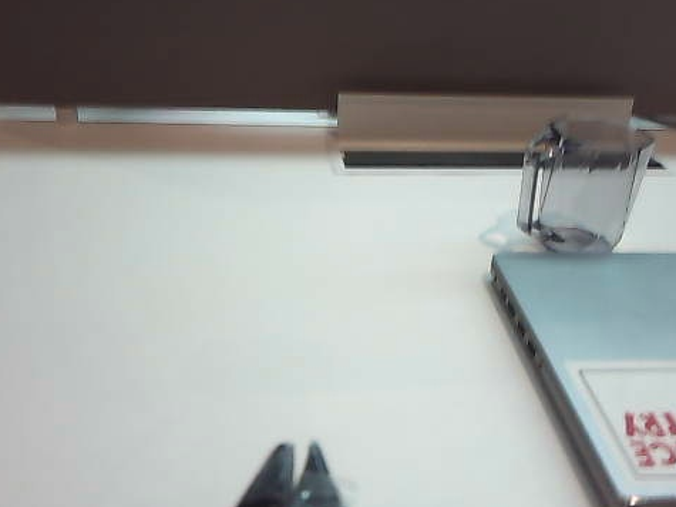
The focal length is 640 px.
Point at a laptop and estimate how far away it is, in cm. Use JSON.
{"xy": [671, 366], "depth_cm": 39.3}
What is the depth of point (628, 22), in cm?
79.0
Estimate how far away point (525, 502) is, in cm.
32.4
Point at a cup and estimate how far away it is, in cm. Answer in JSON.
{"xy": [584, 187], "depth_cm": 51.5}
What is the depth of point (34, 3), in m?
0.69
